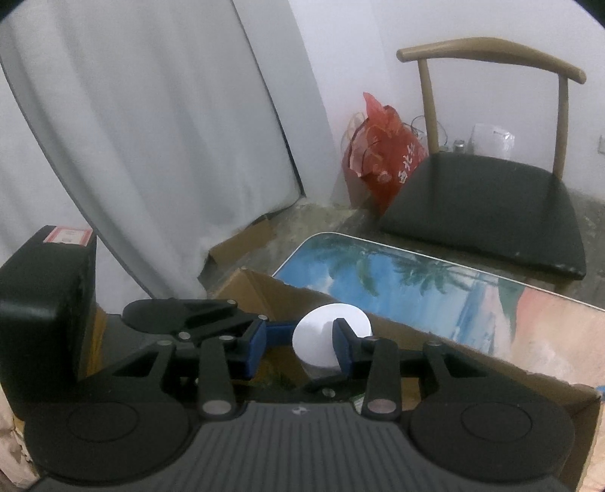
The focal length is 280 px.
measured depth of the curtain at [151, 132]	0.802 m.
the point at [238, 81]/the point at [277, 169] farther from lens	The point at [277, 169].
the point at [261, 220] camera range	1.231 m.
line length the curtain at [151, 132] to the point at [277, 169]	0.592 m.
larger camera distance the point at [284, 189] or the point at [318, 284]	The point at [284, 189].
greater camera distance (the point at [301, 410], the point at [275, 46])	The point at [275, 46].
